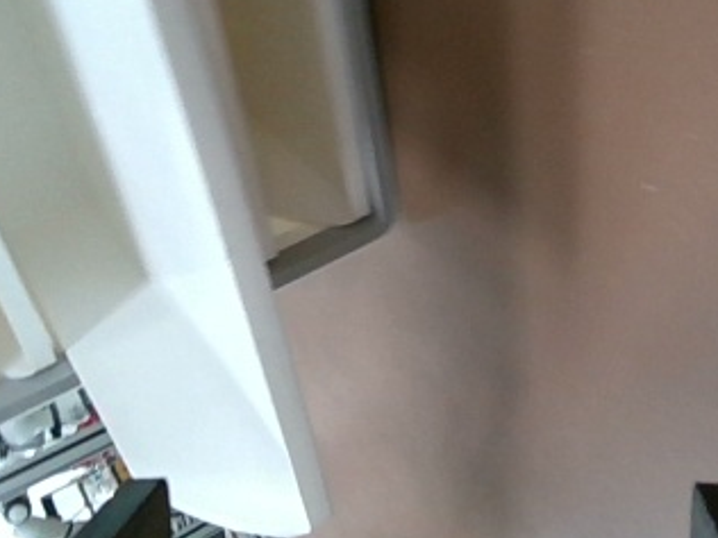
Input: What's the range from the camera to the spot at pixel (666, 523)? [inches] Just the number.
Output: 17
Input: Quick one: depth of the spot at pixel (553, 230)? [inches] Just the number.
Output: 16
Input: Work out how far the spot at pixel (378, 82) is from the camera's viewpoint. [inches] Just the number.
Output: 20
